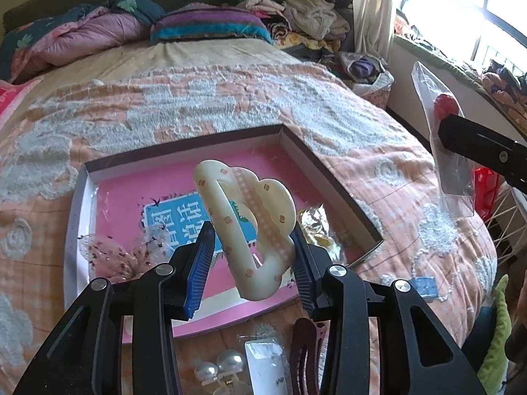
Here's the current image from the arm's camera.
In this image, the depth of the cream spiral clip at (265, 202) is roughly 11.1 cm.
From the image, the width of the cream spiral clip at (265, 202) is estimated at 3.9 cm.
